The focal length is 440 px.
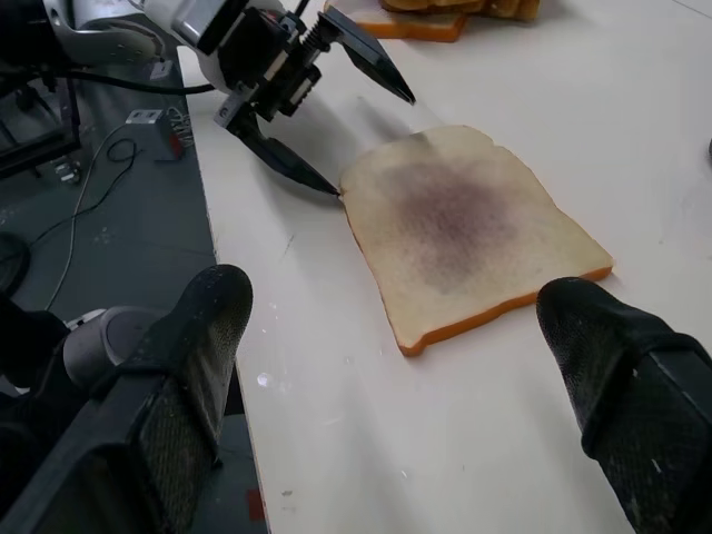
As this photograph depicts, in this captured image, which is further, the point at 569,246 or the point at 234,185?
the point at 234,185

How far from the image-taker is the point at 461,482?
0.171m

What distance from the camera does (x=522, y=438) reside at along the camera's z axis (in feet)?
0.578

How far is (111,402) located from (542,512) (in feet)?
0.528

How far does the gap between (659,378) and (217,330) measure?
0.238 ft

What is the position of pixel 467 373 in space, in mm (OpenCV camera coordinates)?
(52, 47, 196)

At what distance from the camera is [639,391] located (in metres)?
0.068

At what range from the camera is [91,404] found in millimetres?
61

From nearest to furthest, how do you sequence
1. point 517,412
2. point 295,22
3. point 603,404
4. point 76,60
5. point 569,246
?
point 603,404 → point 517,412 → point 569,246 → point 295,22 → point 76,60

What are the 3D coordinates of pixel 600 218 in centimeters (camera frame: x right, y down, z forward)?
(13.4, -2.7, 23.3)

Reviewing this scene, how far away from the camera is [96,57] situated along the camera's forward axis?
289 mm

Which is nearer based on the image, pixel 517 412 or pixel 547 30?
pixel 517 412

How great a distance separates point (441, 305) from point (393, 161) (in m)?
0.106

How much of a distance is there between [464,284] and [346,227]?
8.1 centimetres

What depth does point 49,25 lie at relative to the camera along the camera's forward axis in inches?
10.80

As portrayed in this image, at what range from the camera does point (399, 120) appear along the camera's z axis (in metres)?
0.307

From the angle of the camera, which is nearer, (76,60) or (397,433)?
(397,433)

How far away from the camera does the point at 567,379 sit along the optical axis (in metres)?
0.090

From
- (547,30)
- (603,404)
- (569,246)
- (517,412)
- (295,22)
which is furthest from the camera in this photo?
(547,30)

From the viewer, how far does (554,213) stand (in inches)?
8.92

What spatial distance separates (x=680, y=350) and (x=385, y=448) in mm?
136

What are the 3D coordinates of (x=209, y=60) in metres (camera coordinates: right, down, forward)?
(-0.080, -0.118, 0.245)

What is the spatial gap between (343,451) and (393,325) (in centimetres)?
6.0
